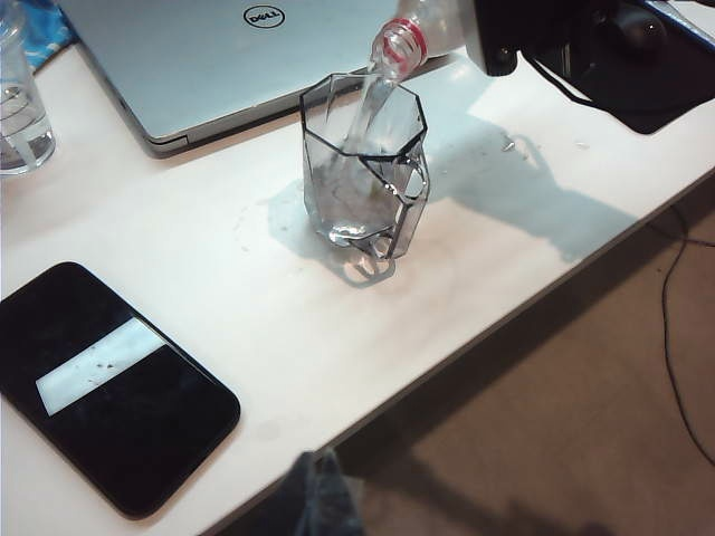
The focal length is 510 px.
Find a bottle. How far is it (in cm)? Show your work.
Location: (422, 30)
Edge pixels: (374, 41), (463, 41)
Size in the image = 463 - 374 = 89 px
Actual size: about 5.8 cm
Depth = focal length * actual size / size in the image = 510 * 5.8 / 89 = 33.2 cm
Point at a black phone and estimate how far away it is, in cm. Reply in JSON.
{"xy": [107, 388], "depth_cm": 29.7}
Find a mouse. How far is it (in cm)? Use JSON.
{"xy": [639, 32], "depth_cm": 54.9}
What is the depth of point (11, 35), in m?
0.320
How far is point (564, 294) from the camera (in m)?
1.355
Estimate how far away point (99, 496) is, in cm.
27.4
